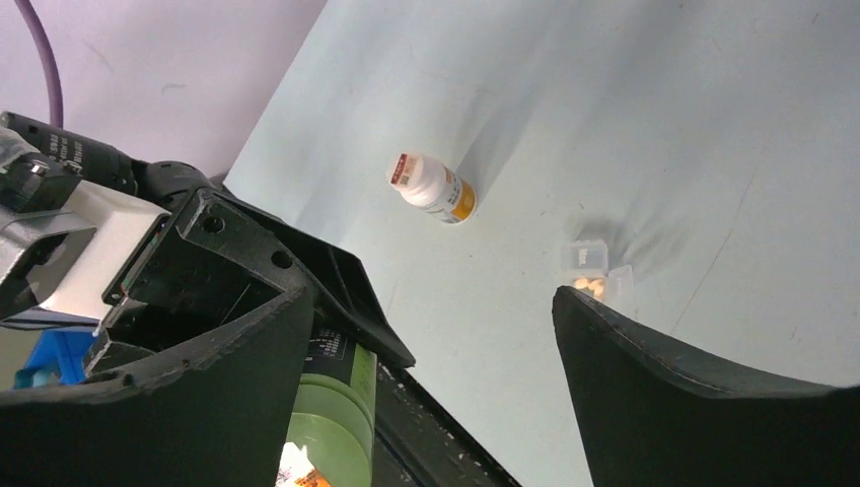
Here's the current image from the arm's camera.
Between the small translucent pill box at (593, 270) and the green bottle at (330, 421), the end effector is closest to the green bottle.
Moving straight along its axis, the tool tip reaches the level of the orange label at (463, 202) after 24 cm.
To grasp the orange label at (463, 202), the jaws have to slide right.
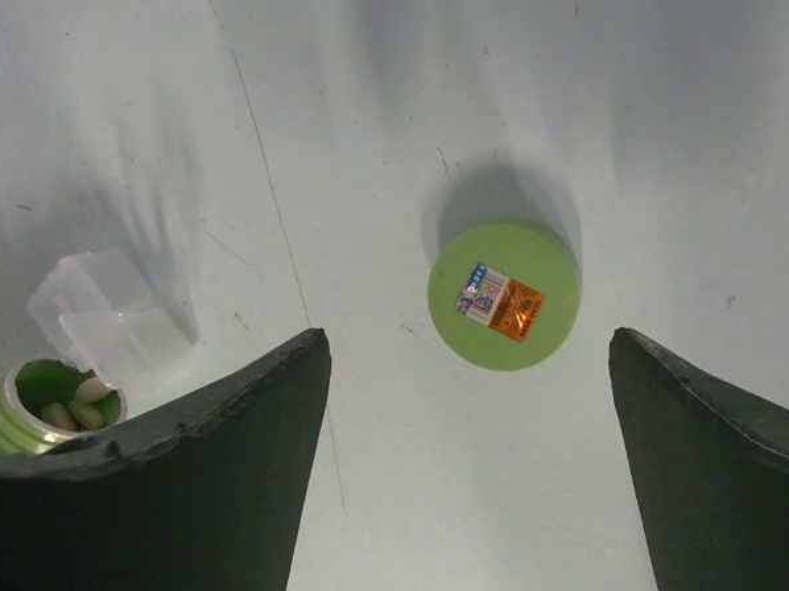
Moving straight along its axis, the tool tip reaches the level of the pill box at (114, 311) after 5 cm.
To grasp the pill box at (114, 311), the jaws have to slide left.
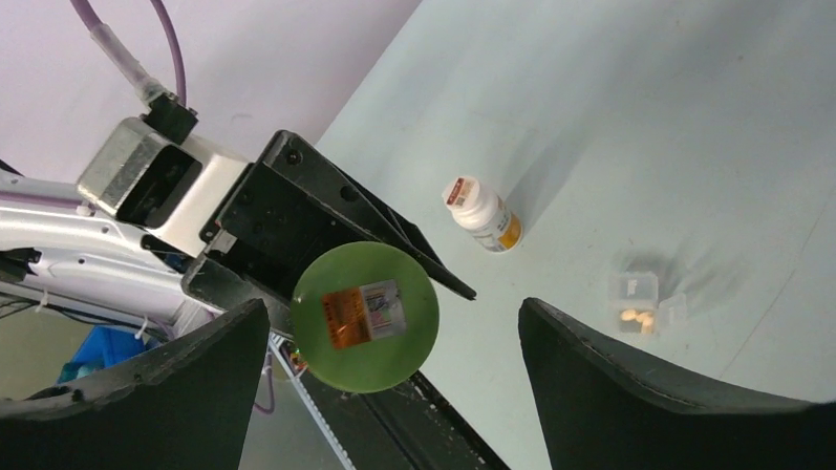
Moving straight along its axis, the tool tip reaches the level of the small translucent pill box at (638, 301) after 14 cm.
To grasp the white orange-labelled bottle at (483, 215), the jaws have to slide right.
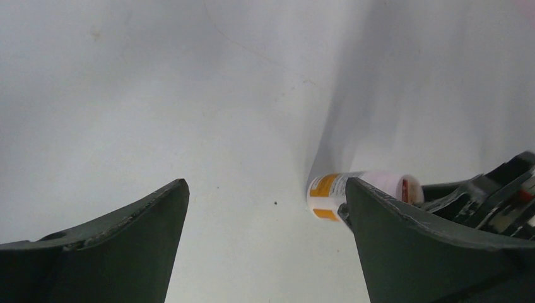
Moving straight along its axis, the tool tip reaches the level of the bottle at (328, 192) after 6 cm.
To grasp the bottle at (328, 192), the jaws have to slide right.
